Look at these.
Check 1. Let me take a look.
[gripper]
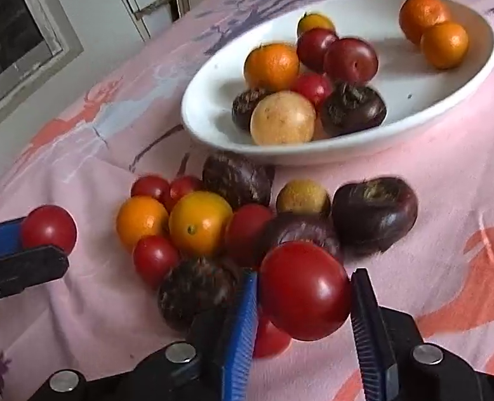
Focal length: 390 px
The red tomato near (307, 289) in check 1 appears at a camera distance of 114mm.
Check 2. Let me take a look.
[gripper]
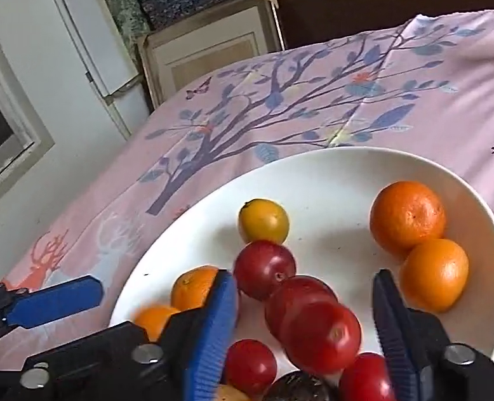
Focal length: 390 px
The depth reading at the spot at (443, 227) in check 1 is 172mm.
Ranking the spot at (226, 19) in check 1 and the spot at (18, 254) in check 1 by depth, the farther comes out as the spot at (226, 19) in check 1.
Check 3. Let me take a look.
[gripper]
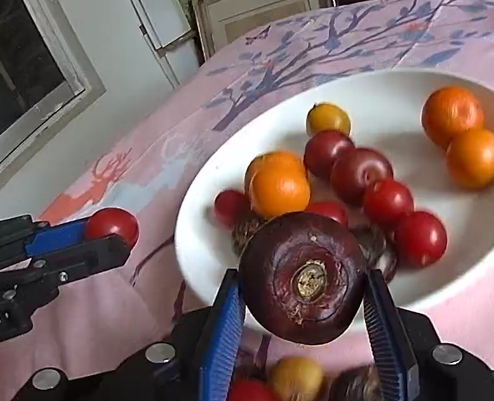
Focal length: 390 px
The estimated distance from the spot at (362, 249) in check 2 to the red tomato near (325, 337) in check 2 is 98mm.
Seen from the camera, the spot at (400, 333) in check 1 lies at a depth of 89mm.
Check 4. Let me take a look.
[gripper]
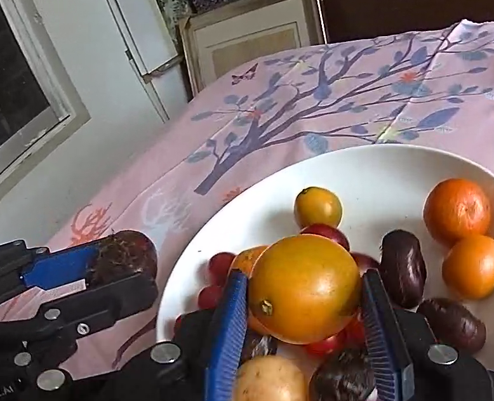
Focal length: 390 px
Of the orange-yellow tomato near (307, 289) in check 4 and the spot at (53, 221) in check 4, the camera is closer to the orange-yellow tomato near (307, 289) in check 4.
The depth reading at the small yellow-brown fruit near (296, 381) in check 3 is 170mm.
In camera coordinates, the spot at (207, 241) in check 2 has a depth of 319mm.
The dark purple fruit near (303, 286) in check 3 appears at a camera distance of 115mm.
